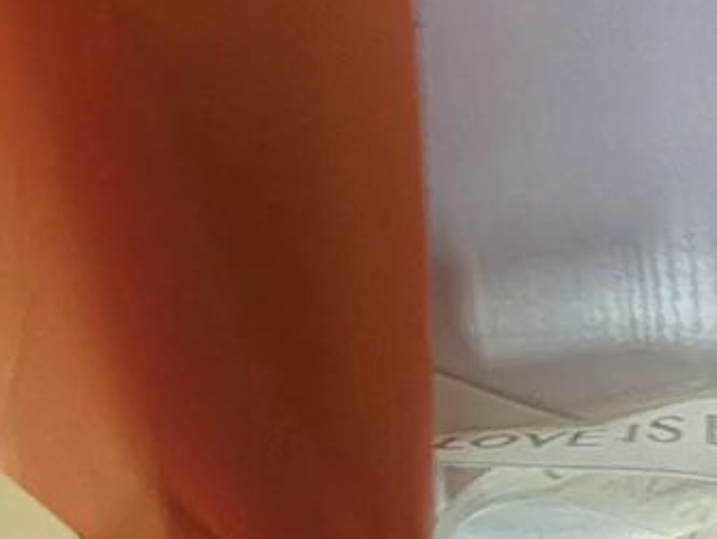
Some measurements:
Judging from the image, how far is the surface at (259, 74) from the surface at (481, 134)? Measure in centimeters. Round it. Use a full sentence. The distance from the surface at (259, 74) to the surface at (481, 134) is 4 centimeters.
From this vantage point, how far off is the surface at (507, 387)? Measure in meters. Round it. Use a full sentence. The surface at (507, 387) is at a depth of 0.15 meters.
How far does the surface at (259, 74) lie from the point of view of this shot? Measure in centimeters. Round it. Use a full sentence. Measured from the camera, the surface at (259, 74) is 13 centimeters away.
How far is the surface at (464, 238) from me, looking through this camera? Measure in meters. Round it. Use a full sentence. From the lens, the surface at (464, 238) is about 0.14 meters away.
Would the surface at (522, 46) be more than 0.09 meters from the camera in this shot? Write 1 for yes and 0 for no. 1
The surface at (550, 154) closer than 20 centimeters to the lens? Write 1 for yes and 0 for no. 1
